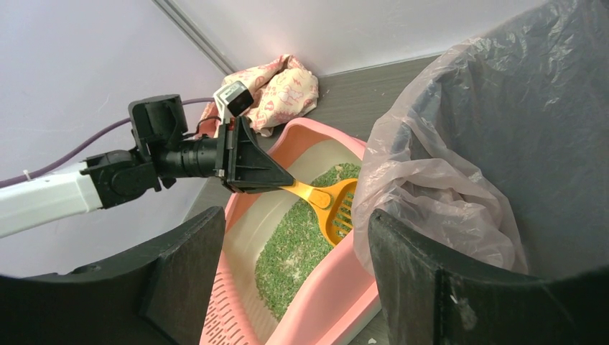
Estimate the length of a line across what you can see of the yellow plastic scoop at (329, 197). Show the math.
True size ≈ 6.6 cm
Edge pixels: (315, 210), (352, 178)
Size in pixels = √((352 − 315)² + (210 − 178)²) = 49 px
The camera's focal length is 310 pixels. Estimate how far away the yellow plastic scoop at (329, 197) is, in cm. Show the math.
Distance from the camera = focal length × true size ÷ size in pixels = 310 × 6.6 ÷ 49 = 41.8 cm
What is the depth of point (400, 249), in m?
0.102
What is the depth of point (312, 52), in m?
0.764
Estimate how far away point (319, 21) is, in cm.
67.6
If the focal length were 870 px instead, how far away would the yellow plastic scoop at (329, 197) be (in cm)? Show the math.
Distance from the camera = focal length × true size ÷ size in pixels = 870 × 6.6 ÷ 49 = 117.2 cm
